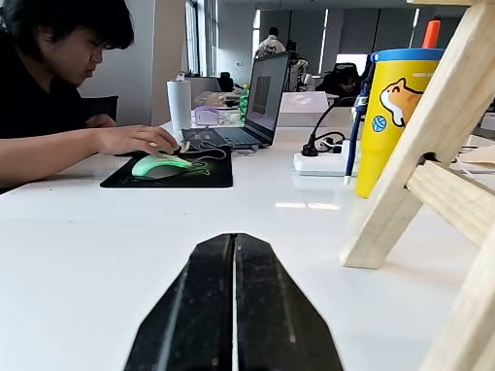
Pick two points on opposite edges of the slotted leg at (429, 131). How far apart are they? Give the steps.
Real span ≈ 3.5 cm
Endpoints: (411, 121), (459, 147)
Apparent span = √((459 - 411)² + (147 - 121)²) = 55 px
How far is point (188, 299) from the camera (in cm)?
6.3
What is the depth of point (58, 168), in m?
0.561
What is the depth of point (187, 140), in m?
0.854
